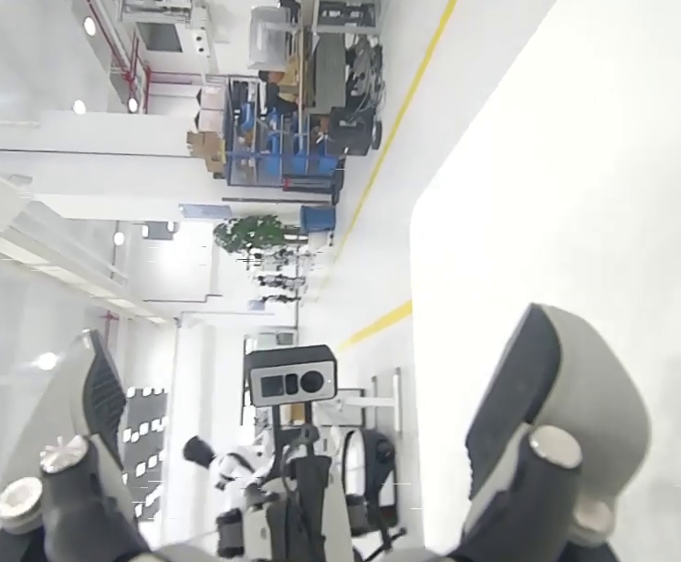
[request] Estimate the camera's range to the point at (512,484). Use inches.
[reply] 2.8 inches or so.
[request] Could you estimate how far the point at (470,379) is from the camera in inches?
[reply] Roughly 18.4 inches.
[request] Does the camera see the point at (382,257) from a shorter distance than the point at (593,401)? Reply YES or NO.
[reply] NO
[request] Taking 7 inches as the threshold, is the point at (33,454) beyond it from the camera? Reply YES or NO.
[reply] NO
